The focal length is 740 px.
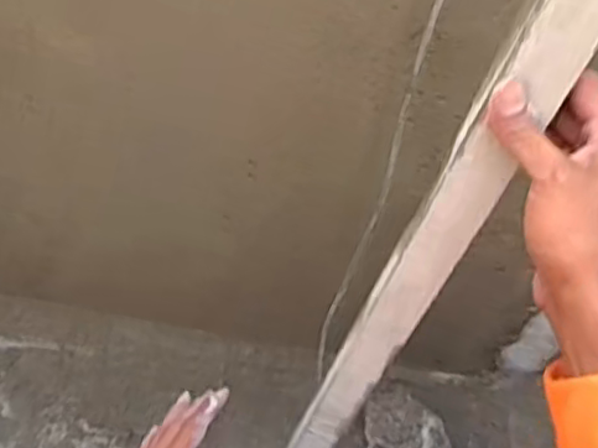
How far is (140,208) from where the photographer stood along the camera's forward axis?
53.33 inches

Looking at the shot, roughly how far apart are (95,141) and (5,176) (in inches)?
8.68

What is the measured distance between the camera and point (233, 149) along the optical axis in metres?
1.14

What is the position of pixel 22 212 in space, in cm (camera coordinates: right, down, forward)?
(-53.5, -2.4, 139.1)

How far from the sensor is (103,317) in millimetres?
1625

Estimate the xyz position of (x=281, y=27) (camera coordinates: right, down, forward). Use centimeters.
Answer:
(-2.4, -25.2, 94.4)

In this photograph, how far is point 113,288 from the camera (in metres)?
1.57

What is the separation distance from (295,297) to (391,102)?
586 millimetres

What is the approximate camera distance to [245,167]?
117.2 cm

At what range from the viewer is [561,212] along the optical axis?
1.266 ft

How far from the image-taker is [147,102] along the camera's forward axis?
109.4 cm

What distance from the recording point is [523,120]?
15.62 inches

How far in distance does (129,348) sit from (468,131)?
132.1cm

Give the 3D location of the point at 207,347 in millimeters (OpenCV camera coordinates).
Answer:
(-204, 268, 1615)

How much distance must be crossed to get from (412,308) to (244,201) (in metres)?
0.74

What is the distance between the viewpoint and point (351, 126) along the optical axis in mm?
1060
